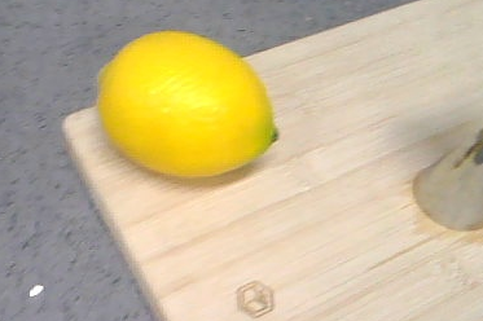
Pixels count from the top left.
> If the jigger located at <459, 189> is handed over to where the lemon located at <184, 108> sits, which way does it travel in the image, left or right?
1: right
2: left
2: left
> If you average the pixel positions of the lemon located at <184, 108> and the jigger located at <459, 189>, is the result to the left or right of the lemon located at <184, 108>?
1: right
2: left
1: right
> In a top-to-bottom list of what's in the photo, would the lemon located at <184, 108> be placed after the jigger located at <459, 189>?
1: no
2: yes
1: no
